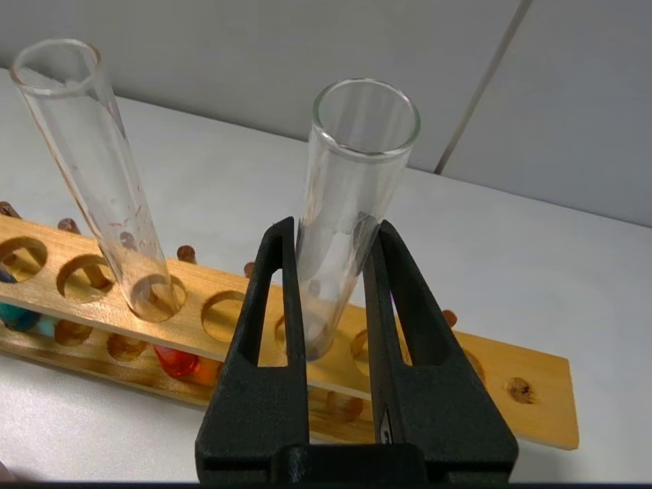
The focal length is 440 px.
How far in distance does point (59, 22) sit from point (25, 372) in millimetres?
251

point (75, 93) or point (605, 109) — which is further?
point (605, 109)

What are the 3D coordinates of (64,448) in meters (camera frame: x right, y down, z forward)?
(-0.130, 0.102, 0.208)

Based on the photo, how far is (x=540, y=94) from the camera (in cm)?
29.2

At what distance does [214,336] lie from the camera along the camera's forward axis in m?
0.168

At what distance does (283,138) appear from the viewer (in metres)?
0.360

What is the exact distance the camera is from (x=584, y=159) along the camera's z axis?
32.7 centimetres

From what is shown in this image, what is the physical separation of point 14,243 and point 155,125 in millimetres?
197

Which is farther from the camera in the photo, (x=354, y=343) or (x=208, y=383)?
(x=208, y=383)

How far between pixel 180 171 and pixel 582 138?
0.283 meters

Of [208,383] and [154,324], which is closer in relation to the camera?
[154,324]

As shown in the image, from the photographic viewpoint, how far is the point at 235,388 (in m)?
0.088

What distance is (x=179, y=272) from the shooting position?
0.581 ft

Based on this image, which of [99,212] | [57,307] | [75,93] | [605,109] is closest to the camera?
[75,93]

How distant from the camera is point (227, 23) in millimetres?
290

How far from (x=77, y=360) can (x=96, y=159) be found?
0.526ft

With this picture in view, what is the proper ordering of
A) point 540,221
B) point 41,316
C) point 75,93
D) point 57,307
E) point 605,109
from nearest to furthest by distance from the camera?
1. point 75,93
2. point 57,307
3. point 41,316
4. point 605,109
5. point 540,221

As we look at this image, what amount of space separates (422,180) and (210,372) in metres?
0.222

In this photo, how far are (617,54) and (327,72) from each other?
170 millimetres

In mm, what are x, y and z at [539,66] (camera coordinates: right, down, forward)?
(129, -108, 278)

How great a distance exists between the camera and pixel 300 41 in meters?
0.291

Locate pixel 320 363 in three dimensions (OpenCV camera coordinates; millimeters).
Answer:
(-2, 45, 167)

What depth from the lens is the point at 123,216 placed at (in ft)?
0.406
